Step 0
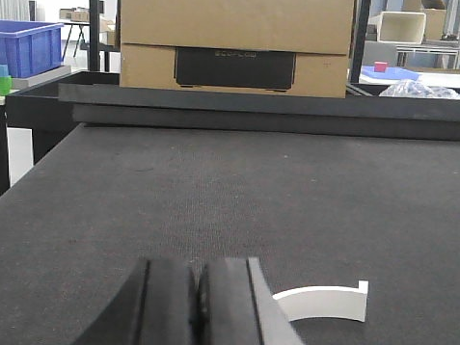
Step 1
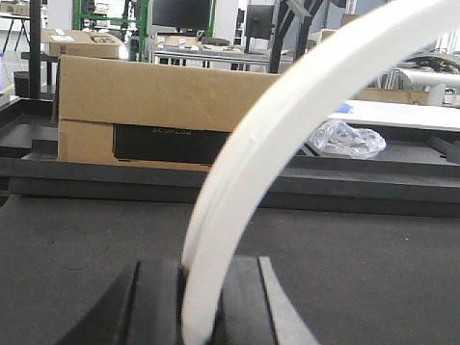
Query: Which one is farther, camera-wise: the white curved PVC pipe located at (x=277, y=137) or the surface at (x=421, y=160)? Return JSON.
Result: {"estimate": "surface at (x=421, y=160)"}
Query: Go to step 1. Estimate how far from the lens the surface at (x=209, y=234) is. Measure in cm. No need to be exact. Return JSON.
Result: {"estimate_cm": 9}
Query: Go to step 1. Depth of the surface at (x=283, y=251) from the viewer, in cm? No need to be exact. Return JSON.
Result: {"estimate_cm": 88}
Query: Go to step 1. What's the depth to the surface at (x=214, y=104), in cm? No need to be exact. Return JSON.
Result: {"estimate_cm": 97}
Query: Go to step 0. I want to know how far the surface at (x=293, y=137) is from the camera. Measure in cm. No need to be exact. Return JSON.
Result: {"estimate_cm": 94}
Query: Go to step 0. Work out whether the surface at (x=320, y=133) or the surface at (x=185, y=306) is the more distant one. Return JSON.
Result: {"estimate": "surface at (x=320, y=133)"}
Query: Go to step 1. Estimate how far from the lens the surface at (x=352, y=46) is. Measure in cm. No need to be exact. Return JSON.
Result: {"estimate_cm": 8}
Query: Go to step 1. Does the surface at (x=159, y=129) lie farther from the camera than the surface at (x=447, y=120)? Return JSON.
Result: {"estimate": false}
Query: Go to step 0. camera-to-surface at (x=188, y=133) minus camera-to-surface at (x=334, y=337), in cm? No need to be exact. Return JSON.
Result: {"estimate_cm": 54}
